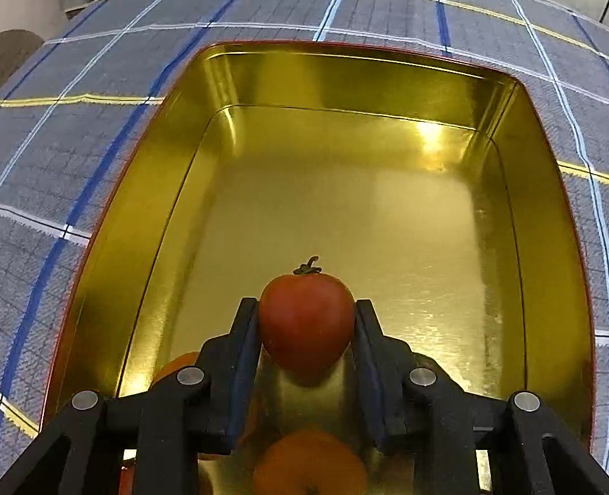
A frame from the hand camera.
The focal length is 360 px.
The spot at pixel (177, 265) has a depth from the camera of 15.9 cm.
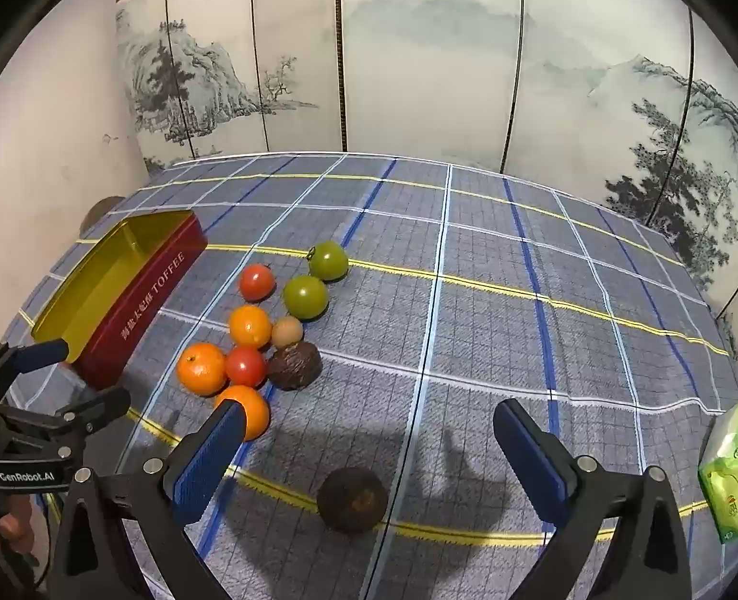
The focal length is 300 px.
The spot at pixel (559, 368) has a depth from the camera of 20.4 cm.
